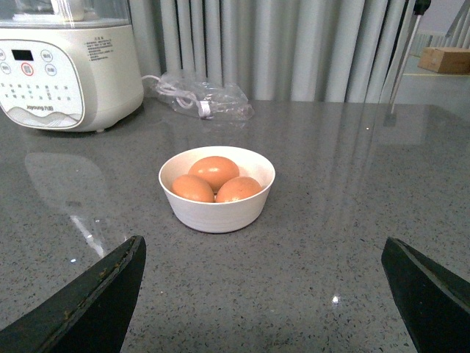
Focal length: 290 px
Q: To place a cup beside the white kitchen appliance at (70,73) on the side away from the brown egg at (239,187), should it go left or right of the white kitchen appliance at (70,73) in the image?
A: left
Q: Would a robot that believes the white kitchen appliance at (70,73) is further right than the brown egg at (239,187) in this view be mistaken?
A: yes
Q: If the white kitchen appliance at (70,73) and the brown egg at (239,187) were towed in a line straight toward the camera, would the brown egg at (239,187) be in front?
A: yes
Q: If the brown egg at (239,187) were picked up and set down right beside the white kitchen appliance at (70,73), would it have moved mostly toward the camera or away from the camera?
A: away from the camera
